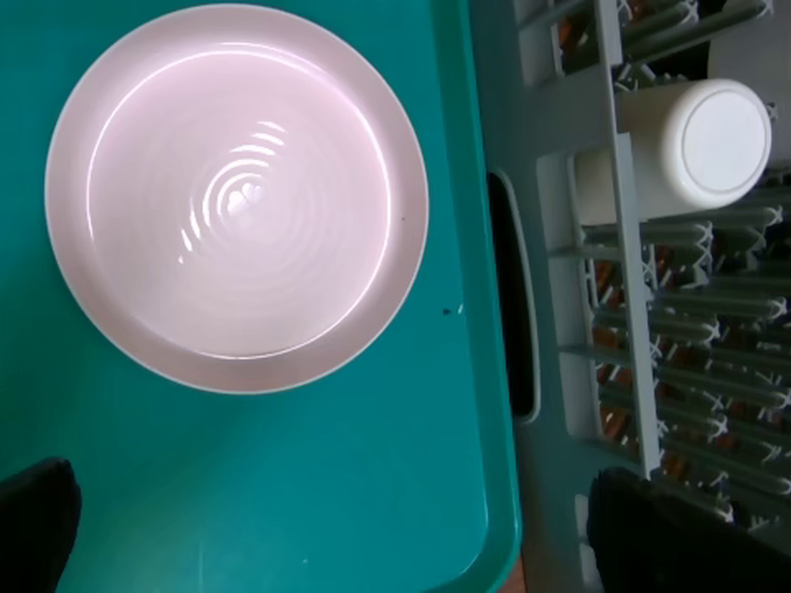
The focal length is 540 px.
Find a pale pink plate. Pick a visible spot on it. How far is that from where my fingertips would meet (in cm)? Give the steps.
Where the fingertips would meet: at (330, 486), depth ≈ 9.5 cm
Pale pink plate: at (238, 206), depth ≈ 27.5 cm
Ahead = object depth - fingertip depth = 27.5 - 9.5 = 18.0 cm
Right of the fingertips ≈ -4.9 cm
Down from the fingertips ≈ -8.0 cm
Total distance = sqrt(ahead^2 + right^2 + down^2) = sqrt(18.0^2 + (-4.9)^2 + (-8.0)^2) = 20.3 cm
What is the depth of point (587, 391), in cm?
28.4
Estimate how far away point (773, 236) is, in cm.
39.1
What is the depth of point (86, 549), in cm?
26.8
